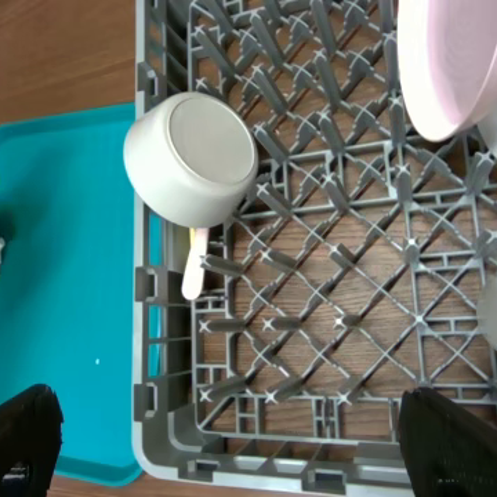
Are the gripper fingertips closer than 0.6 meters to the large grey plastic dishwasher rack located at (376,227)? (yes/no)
Yes.
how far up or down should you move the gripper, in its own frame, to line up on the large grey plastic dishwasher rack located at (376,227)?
Down by 0.072 meters.
